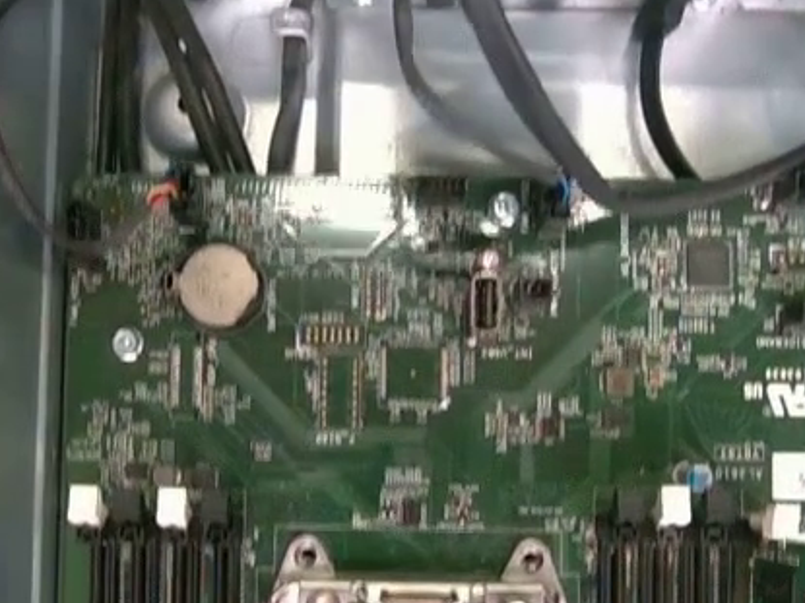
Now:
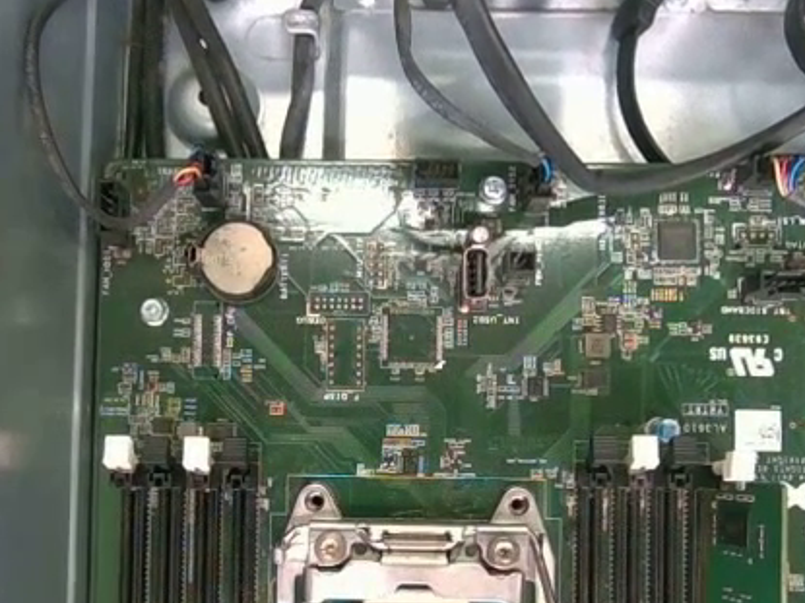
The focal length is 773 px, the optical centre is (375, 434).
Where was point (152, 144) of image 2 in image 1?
[127, 156]
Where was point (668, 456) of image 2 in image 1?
[700, 509]
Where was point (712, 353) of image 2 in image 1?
[747, 391]
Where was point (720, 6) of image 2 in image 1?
[752, 4]
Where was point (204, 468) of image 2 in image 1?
[180, 523]
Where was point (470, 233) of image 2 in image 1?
[478, 257]
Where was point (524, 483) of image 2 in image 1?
[538, 536]
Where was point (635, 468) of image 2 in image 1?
[664, 524]
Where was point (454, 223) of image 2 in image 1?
[460, 246]
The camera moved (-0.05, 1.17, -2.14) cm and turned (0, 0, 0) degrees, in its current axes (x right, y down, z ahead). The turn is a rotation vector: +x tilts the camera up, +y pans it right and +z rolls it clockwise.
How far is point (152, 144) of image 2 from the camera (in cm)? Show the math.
In image 1: (127, 156)
Lens distortion: small
Corrected for the turn = (127, 156) rotated by (0, 0, 0) degrees = (127, 156)
Disparity in x = 127 - 152 = -25 px
Pixels from centre = 127 - 375 = -248 px
Depth = (focal length · move right - pixels from centre · move ahead) / disparity = (773 · (-0.05) - (-248) · (-2.14)) / (-25) = (-38.65 - 530.72) / (-25) = -569.37 / (-25) = 22.8 cm
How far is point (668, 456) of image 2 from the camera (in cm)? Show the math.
In image 1: (700, 509)
Lens distortion: small
Corrected for the turn = (700, 509) rotated by (0, 0, 0) degrees = (700, 509)
Disparity in y = 509 - 456 = 53 px
Pixels from centre = 509 - 434 = 75 px
Depth = (focal length · move down - pixels from centre · move ahead) / disparity = (773 · 1.17 - 75 · (-2.14)) / 53 = (904.41 - (-160.5)) / 53 = 1064.91 / 53 = 20.1 cm
